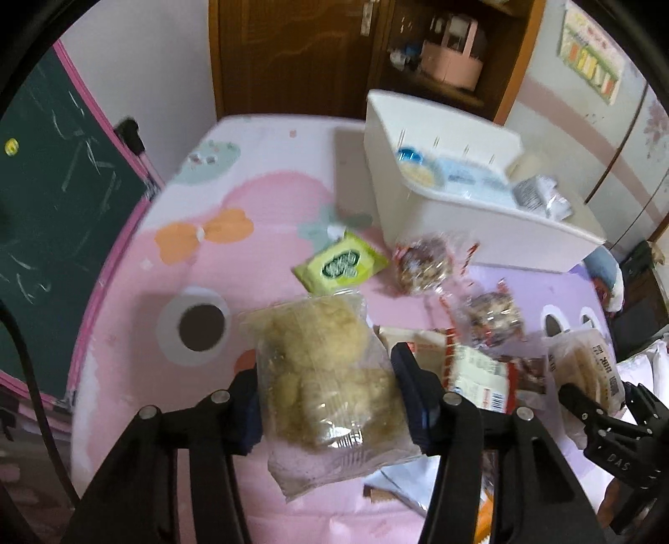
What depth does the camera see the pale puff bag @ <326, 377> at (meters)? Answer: 0.086 m
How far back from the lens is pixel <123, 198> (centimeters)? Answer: 37.1 cm
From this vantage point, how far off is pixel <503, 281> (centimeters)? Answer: 23.2 cm
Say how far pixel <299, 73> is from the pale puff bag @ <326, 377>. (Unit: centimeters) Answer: 147.3 cm
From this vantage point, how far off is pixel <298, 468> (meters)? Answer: 0.073 m
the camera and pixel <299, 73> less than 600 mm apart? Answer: no
